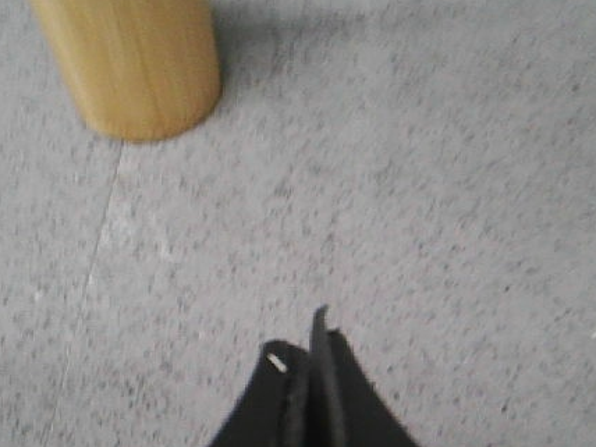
Between point (x=414, y=85) and point (x=204, y=398), the object deeper in the scene is point (x=414, y=85).
Point (x=32, y=46) has a depth from the camera of 40 centimetres.
The distance between the lens and point (x=70, y=131) is 36 centimetres.
Of point (x=415, y=106) and point (x=411, y=249), the more distant from the viewpoint is point (x=415, y=106).
The scene depth at point (x=4, y=55) is 40 centimetres.
